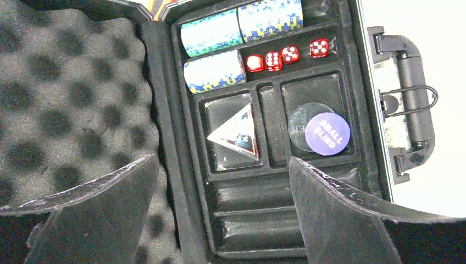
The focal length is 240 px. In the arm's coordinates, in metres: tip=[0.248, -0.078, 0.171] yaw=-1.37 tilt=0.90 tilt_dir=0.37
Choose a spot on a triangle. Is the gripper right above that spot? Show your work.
Triangle: pixel (233, 136)
Going straight down, the gripper lands at: (252, 148)
Gap right in the picture ≈ -0.023 m
Gap up in the picture ≈ 0.015 m
Picture right, in the arm's axes = (cos(yaw), sin(yaw)) = (cos(-1.37), sin(-1.37)) = (0.199, -0.980)
Picture up, in the arm's axes = (-sin(yaw), cos(yaw)) = (0.980, 0.199)
Move = gap right · picture right + gap up · picture up = -0.023 · (0.199, -0.980) + 0.015 · (0.980, 0.199) = (0.010, 0.026) m
Goal = tip + move = (0.248, -0.078) + (0.010, 0.026) = (0.258, -0.052) m
Distance to move = √(0.010² + 0.026²) = 0.028 m
Lined up (within 0.02 m)? 0.028 ≥ 0.02, so no
